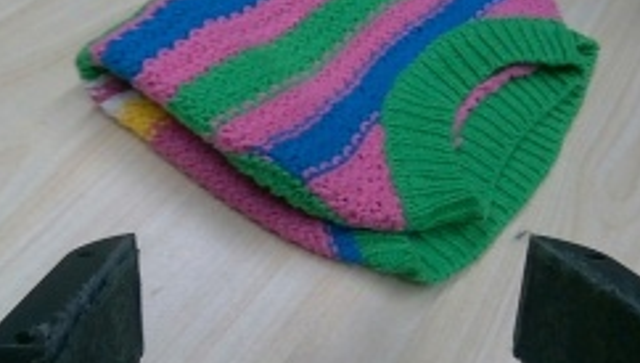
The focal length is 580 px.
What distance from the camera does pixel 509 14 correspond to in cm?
23.0

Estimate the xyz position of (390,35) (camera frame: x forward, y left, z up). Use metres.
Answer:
(0.214, -0.025, 0.052)

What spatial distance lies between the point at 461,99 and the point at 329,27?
52 millimetres

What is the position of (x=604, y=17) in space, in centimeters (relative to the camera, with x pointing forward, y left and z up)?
(27.0, -12.5, 7.2)

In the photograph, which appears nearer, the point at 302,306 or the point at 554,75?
the point at 302,306

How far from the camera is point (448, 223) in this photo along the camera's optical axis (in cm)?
17.9

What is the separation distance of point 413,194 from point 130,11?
135 millimetres

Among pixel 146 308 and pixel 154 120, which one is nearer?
pixel 146 308

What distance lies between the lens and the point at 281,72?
0.187 metres

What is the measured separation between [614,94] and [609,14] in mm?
53

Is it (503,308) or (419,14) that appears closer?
(503,308)

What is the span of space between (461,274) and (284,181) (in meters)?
0.061

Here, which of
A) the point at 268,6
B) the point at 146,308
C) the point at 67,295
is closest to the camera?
the point at 67,295

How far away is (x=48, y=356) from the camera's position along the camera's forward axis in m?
0.063

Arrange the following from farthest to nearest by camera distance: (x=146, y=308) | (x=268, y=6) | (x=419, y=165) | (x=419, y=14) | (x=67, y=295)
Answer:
(x=419, y=14), (x=268, y=6), (x=419, y=165), (x=146, y=308), (x=67, y=295)

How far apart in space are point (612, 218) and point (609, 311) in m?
0.131

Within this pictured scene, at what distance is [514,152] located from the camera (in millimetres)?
203

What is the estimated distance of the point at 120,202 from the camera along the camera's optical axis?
17.1cm

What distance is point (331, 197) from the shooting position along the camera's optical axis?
15.9 cm

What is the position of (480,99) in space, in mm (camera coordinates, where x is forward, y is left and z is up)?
(208, -55, 28)

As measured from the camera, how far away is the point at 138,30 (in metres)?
0.177

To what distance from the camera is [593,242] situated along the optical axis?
0.622 feet

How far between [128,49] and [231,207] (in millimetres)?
56
